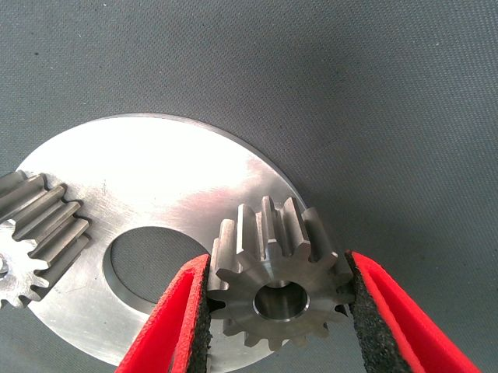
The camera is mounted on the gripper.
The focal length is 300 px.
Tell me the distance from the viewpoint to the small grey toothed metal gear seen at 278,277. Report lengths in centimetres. 7.9 centimetres or so.
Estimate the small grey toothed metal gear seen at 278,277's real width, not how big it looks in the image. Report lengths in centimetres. Somewhere near 3.9 centimetres.
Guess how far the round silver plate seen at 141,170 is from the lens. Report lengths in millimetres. 106 millimetres.
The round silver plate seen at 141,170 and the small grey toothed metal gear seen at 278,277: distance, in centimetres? My estimate is 6.2 centimetres.
